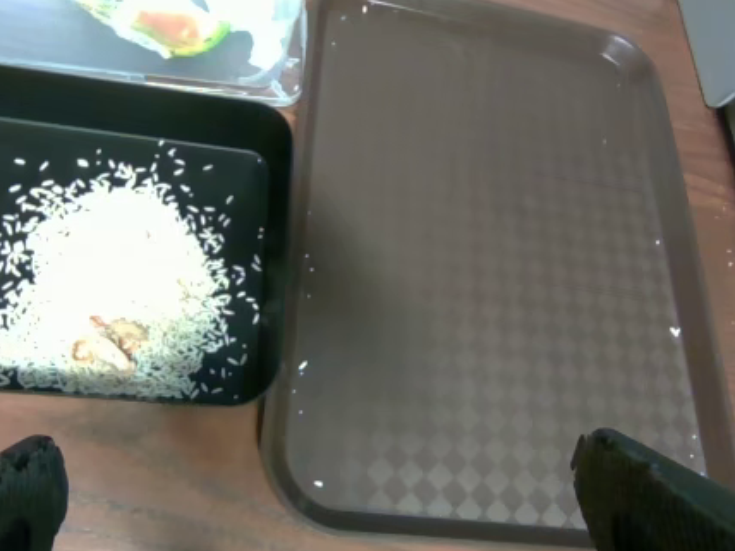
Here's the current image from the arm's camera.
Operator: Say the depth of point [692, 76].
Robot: 52.3 centimeters, roughly.
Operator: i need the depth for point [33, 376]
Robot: Its depth is about 28.4 centimeters.
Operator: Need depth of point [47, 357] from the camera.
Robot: Point [47, 357] sits about 28.9 centimeters away.
